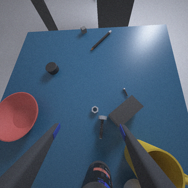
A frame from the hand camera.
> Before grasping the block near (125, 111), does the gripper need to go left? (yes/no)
No
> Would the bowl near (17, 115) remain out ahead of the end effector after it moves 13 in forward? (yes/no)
No
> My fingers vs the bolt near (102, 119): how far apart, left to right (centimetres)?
3 cm to the right
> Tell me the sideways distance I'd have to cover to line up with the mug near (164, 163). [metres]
0.14 m to the right
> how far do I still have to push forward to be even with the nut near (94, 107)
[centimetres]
13 cm
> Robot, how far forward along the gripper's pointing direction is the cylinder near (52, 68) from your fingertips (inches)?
8 in
